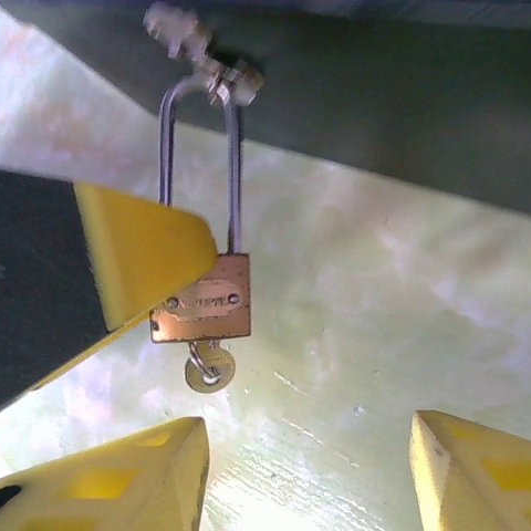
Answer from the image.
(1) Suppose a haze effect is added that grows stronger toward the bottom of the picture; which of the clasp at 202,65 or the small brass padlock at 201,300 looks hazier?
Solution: The small brass padlock
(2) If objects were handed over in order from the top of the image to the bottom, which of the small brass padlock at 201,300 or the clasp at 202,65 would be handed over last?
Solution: The small brass padlock
